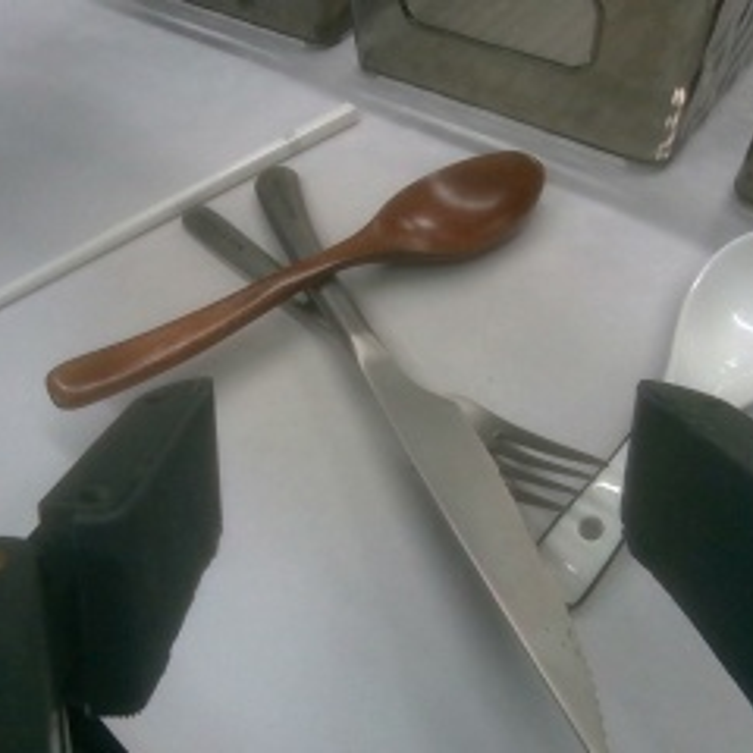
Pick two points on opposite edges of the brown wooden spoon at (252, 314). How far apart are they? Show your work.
Physical size ≈ 17.7 cm
Edge pixels: (67, 407), (541, 170)
Size in pixels = √((541 − 67)² + (407 − 170)²) = 530 px
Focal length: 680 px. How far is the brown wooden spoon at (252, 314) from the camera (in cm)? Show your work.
Depth = focal length × physical size / size in pixels = 680 × 17.7 / 530 = 22.7 cm
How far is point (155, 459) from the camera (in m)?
0.078
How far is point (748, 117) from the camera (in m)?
0.266
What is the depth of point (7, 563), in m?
0.066
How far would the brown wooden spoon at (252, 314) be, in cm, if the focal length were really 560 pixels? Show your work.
Depth = focal length × physical size / size in pixels = 560 × 17.7 / 530 = 18.7 cm
